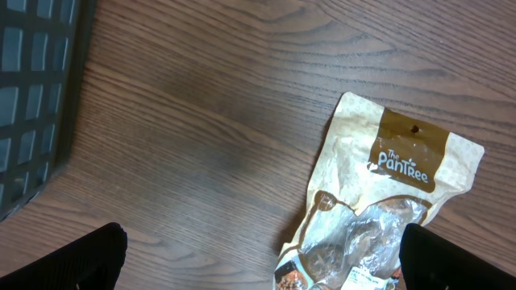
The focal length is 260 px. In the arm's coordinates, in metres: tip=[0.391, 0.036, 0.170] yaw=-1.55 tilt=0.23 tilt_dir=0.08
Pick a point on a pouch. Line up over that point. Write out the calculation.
Pouch: pixel (387, 210)
Going straight down, the gripper lands at: (260, 140)
Gap right in the picture ~ 0.126 m
Gap up in the picture ~ -0.064 m
Picture right, in the arm's axes = (cos(yaw), sin(yaw)) = (cos(-1.55), sin(-1.55)) = (0.021, -1.000)
Picture up, in the arm's axes = (-sin(yaw), cos(yaw)) = (1.000, 0.021)
Move = gap right * picture right + gap up * picture up = 0.126 * (0.021, -1.000) + (-0.064) * (1.000, 0.021) = (-0.061, -0.127) m
Goal = tip + move = (0.391, 0.036) + (-0.061, -0.127) = (0.330, -0.091) m
Length of the move = sqrt((-0.061)**2 + (-0.127)**2) = 0.141 m
Lined up already (within 0.02 m)? 0.141 >= 0.02, so no
